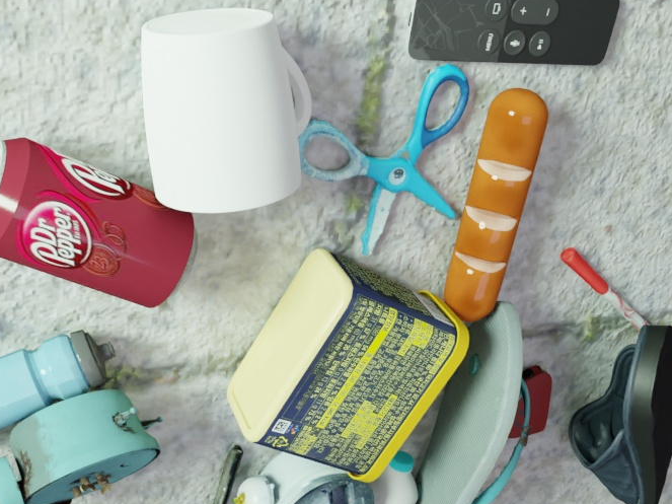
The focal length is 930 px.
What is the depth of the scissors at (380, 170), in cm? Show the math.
Edges: (300, 162), (469, 90)
Physical span parallel to the image plane ≈ 11.7 cm
Span in pixels = sqrt((469 - 300)^2 + (162 - 90)^2) = 184 px
Distance = focal length * physical span / span in pixels = 930 * 11.7 / 184 = 59.1 cm
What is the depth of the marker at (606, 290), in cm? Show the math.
Edges: (563, 249), (641, 328)
Physical span parallel to the image plane ≈ 8.8 cm
Span in pixels = sqrt((641 - 563)^2 + (328 - 249)^2) = 111 px
Distance = focal length * physical span / span in pixels = 930 * 8.8 / 111 = 73.7 cm
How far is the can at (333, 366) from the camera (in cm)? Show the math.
Edges: (397, 282), (291, 454)
Physical span parallel to the image plane ≈ 13.8 cm
Span in pixels = sqrt((397 - 291)^2 + (454 - 282)^2) = 202 px
Distance = focal length * physical span / span in pixels = 930 * 13.8 / 202 = 63.5 cm
